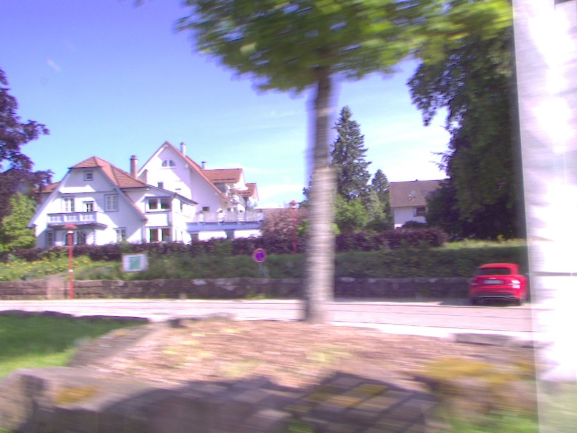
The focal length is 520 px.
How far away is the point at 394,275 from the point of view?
24.1 metres

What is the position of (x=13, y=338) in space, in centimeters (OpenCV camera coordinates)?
(-361, 156, 714)

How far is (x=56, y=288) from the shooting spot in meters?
26.5

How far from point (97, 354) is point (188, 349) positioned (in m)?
1.12

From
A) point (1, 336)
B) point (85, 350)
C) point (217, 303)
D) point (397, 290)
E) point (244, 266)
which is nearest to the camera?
point (85, 350)

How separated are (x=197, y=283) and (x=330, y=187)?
20.4 metres

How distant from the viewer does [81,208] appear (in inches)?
1843

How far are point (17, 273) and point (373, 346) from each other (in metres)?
27.5

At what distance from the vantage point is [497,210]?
151ft

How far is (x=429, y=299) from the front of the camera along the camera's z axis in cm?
2150

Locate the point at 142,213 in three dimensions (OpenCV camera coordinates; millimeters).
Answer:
(-12211, -103, 45363)

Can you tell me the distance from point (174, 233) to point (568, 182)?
4415 cm

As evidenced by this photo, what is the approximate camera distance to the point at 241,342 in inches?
190

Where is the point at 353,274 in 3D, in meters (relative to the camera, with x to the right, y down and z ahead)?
(3.22, 2.74, 25.21)

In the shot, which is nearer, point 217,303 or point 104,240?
point 217,303

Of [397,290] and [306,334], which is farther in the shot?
[397,290]

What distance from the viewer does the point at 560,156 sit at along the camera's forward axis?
107 inches

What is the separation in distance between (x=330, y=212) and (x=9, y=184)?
3242 centimetres

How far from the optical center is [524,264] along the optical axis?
75.7ft

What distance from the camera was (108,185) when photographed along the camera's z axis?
46.6 m

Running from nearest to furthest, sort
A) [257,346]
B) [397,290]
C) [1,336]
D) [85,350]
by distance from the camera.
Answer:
[257,346], [85,350], [1,336], [397,290]

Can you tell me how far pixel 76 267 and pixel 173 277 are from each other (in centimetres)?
688

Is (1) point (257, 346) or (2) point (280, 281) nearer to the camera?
(1) point (257, 346)
